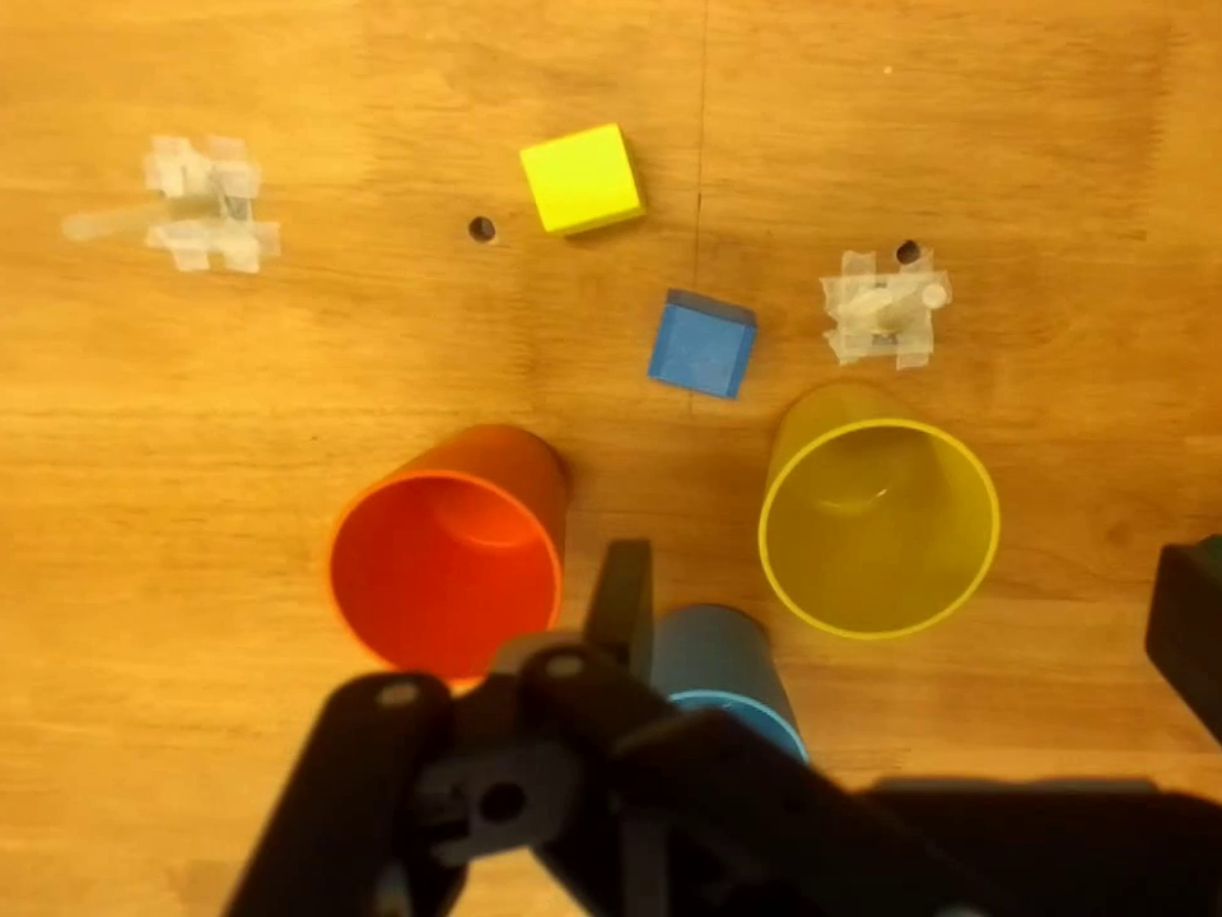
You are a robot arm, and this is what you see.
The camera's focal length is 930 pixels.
Next, the distance between the blue cup at (721, 655) and the blue block at (704, 343). Report lengths in inches. Round it.
Answer:
The blue cup at (721, 655) and the blue block at (704, 343) are 5 inches apart.
How far is the yellow block at (582, 178) away from the yellow cup at (878, 530), in inches? Round it.
Answer:
The yellow block at (582, 178) and the yellow cup at (878, 530) sit about 7 inches from each other.
what is distance of the blue cup at (721, 655) to the camera
Report lengths in inches. Round it.
Answer:
The blue cup at (721, 655) has a depth from the camera of 14 inches.
